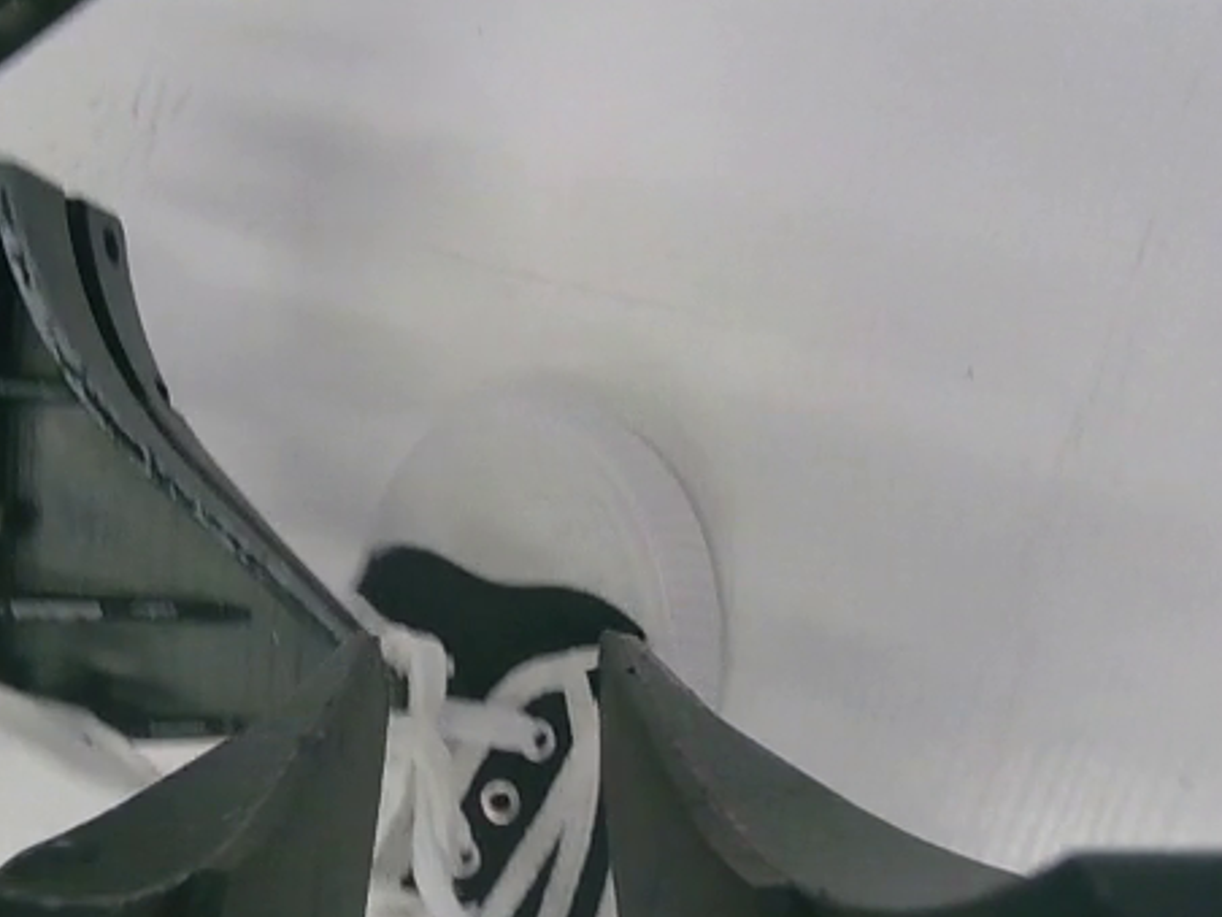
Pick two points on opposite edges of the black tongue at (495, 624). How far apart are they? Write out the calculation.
Real size ≈ 2.7 cm
Opposite edges: (477, 696), (505, 586)
Size in pixels = √((505 - 477)² + (696 - 586)²) = 114 px
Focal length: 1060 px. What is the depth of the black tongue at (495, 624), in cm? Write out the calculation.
Distance from the camera = focal length · real size / size in pixels = 1060 · 2.7 / 114 = 25.1 cm
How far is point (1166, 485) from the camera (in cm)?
24.0
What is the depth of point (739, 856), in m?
0.074
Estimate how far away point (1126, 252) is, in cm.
25.0
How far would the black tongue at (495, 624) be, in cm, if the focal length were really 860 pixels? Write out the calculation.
Distance from the camera = focal length · real size / size in pixels = 860 · 2.7 / 114 = 20.4 cm
